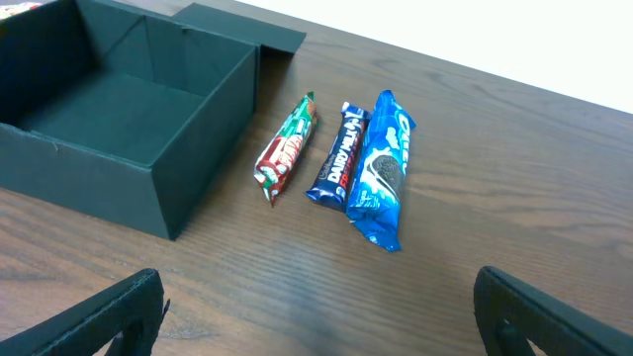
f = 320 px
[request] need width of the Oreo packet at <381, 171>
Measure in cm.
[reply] 4.3 cm
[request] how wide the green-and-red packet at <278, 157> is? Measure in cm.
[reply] 2.7 cm
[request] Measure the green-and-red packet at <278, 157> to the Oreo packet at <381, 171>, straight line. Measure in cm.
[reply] 9.0 cm
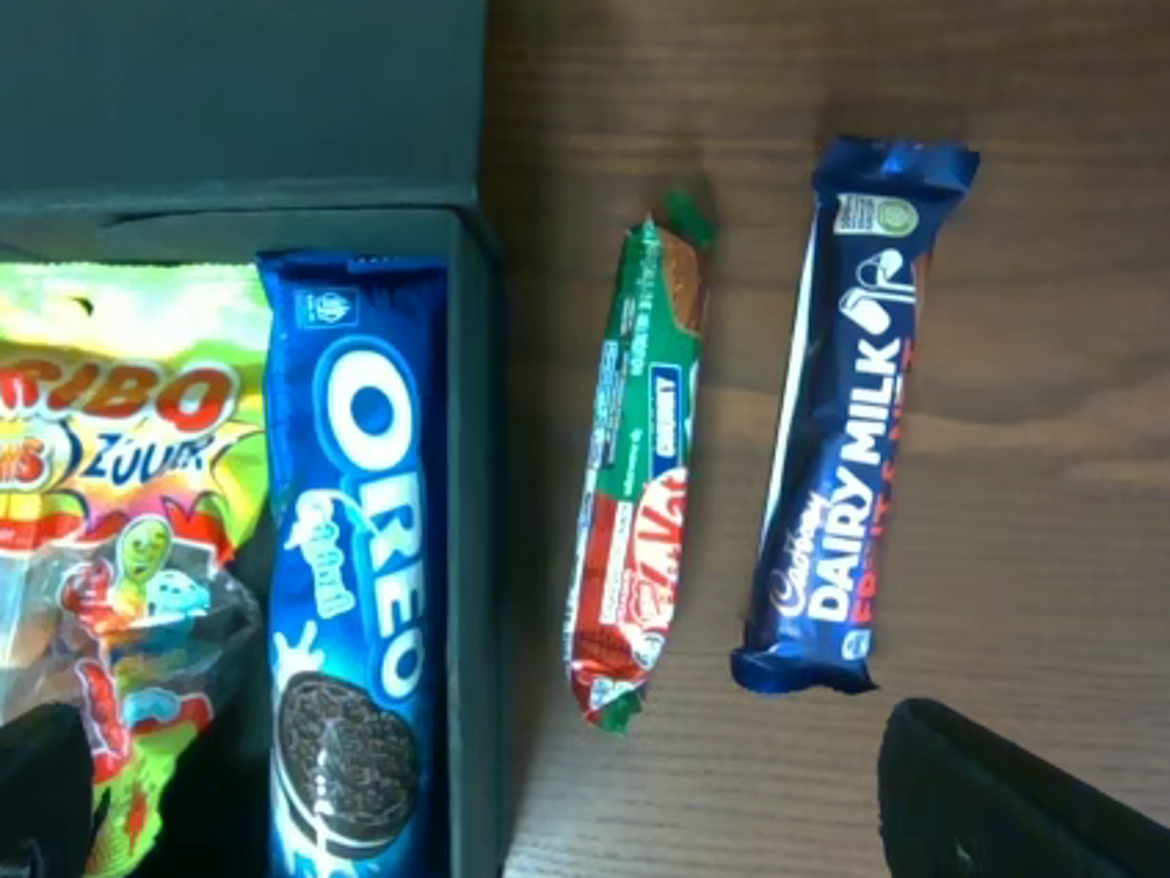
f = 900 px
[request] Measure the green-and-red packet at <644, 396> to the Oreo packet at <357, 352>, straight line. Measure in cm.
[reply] 7.3 cm
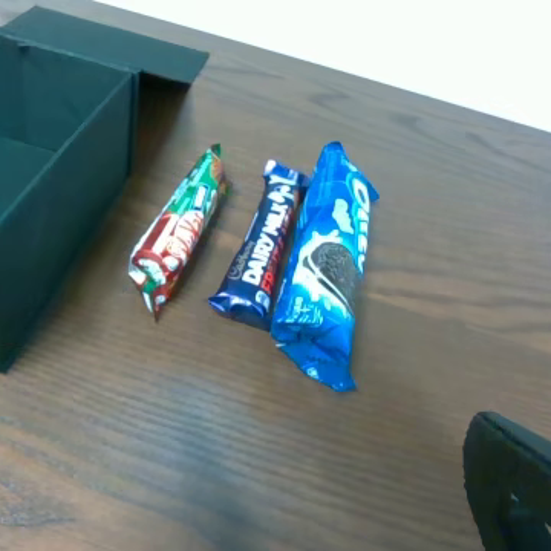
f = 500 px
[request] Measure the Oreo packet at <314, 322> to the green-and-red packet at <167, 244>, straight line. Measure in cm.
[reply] 9.5 cm
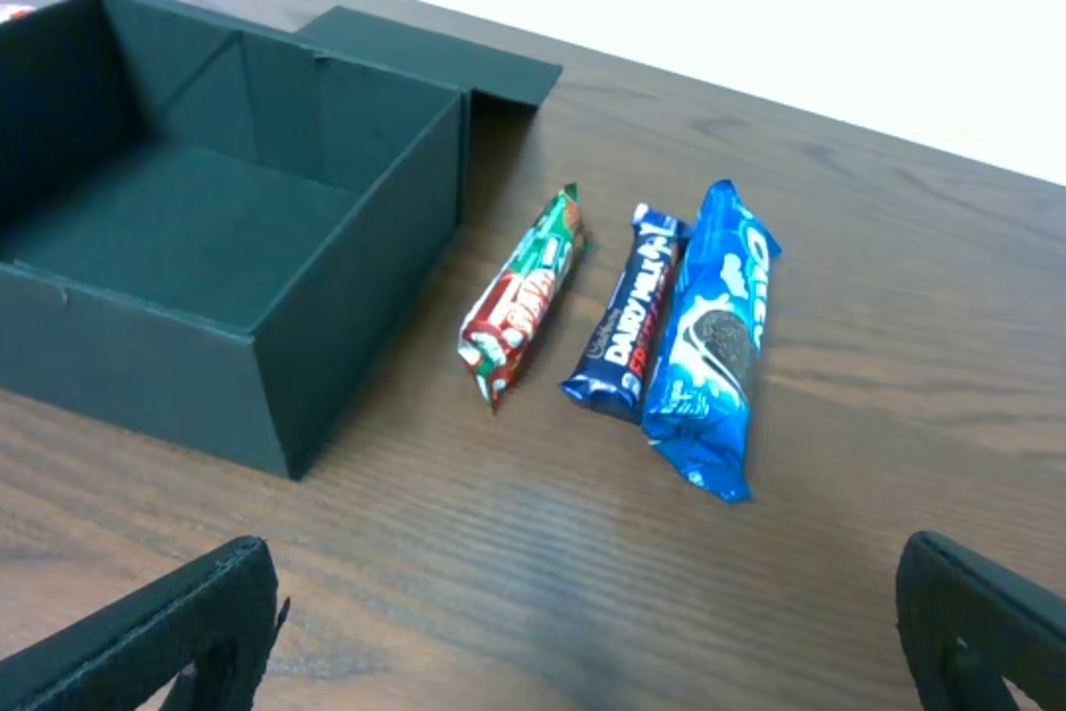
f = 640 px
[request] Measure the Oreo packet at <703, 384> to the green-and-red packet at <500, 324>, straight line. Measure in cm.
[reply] 9.1 cm
